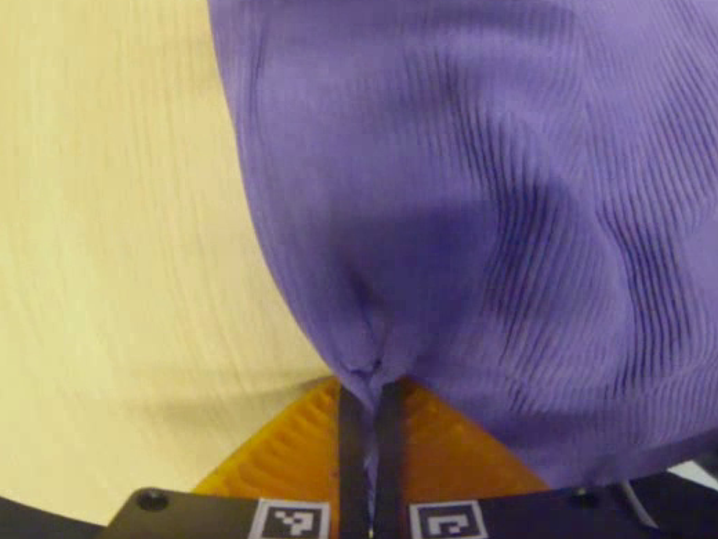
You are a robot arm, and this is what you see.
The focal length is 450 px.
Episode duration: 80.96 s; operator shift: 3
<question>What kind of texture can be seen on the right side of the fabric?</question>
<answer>It has many narrow, parallel ridges or pleats.</answer>
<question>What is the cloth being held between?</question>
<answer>The gripper's two fingers</answer>
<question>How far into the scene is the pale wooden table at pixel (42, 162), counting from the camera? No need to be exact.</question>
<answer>14 cm</answer>
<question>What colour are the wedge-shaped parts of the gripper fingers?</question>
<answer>Orange</answer>
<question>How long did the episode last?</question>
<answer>80.96 s</answer>
